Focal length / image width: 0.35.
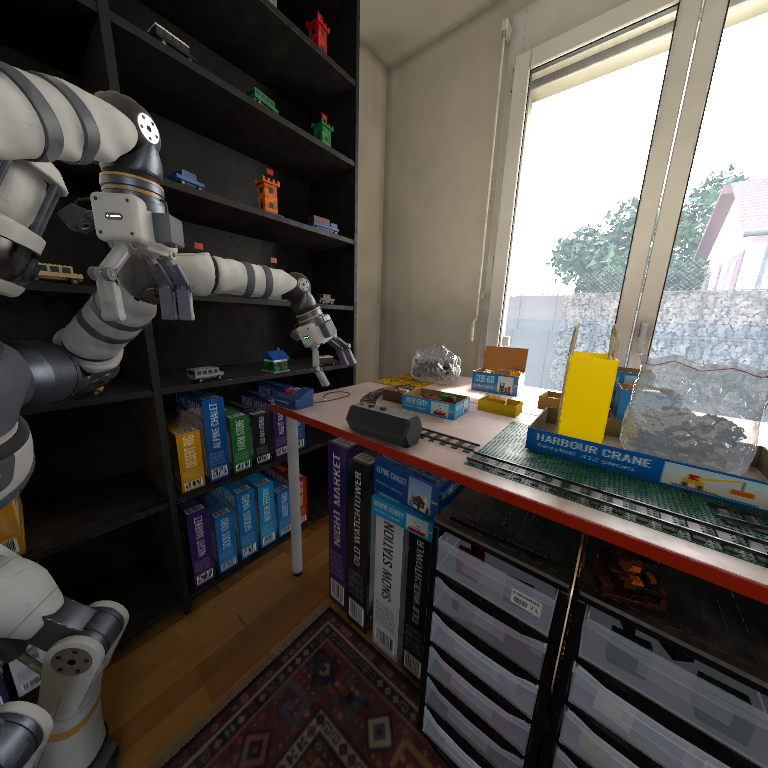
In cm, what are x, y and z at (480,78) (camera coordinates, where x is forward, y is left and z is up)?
(148.5, -49.1, 155.6)

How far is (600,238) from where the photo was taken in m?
9.829

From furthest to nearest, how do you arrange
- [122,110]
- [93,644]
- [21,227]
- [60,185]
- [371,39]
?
[371,39], [93,644], [60,185], [21,227], [122,110]

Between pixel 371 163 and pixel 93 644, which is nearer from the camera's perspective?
pixel 93 644

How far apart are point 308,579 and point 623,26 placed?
248.7 centimetres

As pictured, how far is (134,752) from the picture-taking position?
0.706 metres

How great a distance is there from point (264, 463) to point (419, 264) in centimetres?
145.9

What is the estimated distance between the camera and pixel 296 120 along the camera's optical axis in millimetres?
1382

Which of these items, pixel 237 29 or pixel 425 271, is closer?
pixel 237 29

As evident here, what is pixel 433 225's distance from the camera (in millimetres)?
1759

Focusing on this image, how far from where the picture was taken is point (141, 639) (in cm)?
94.9

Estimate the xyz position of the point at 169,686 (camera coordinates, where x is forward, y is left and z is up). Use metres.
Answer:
(0.832, 0.612, -0.863)

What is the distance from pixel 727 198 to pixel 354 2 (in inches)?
714.68

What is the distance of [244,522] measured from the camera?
1173 mm

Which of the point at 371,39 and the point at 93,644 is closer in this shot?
the point at 93,644

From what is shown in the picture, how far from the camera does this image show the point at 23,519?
0.830 m

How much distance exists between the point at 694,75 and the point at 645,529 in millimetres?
1581

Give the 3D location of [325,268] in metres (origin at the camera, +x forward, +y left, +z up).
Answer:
(1.510, 0.303, 0.598)

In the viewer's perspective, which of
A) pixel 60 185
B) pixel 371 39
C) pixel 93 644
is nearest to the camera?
pixel 60 185

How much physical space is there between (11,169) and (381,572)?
3.587ft

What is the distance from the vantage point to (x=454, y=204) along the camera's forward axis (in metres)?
1.662

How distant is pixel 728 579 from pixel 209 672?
1.243 metres

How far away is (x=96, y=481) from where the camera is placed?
102.8 centimetres
